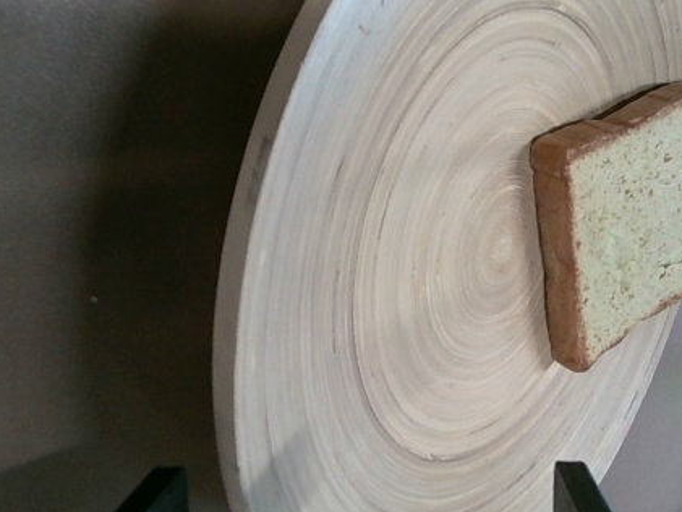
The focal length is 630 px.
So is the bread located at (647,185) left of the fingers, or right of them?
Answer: I'd say right.
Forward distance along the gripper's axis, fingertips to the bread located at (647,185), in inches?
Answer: About 4.9 in, forward only.
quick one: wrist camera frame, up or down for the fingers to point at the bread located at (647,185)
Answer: It's up.
